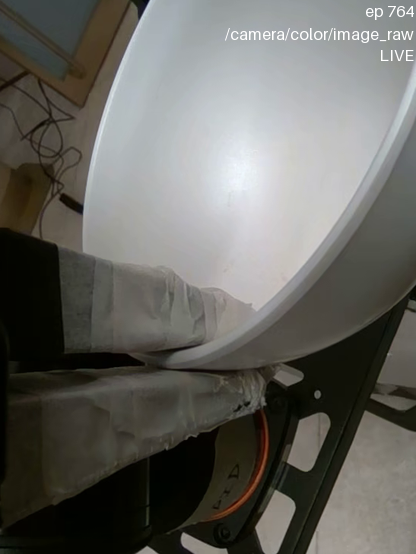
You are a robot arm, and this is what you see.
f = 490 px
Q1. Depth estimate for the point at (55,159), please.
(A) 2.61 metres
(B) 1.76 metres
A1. B

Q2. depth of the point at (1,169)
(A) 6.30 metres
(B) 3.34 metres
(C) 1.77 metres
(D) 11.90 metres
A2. C

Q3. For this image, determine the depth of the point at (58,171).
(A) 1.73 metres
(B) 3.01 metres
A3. A

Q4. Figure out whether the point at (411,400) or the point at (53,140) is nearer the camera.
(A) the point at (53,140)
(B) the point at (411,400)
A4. B

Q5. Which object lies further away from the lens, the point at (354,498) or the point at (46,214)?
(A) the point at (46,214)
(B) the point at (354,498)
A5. A

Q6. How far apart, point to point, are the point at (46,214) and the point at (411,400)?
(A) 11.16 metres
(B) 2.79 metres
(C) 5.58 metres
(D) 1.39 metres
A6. D

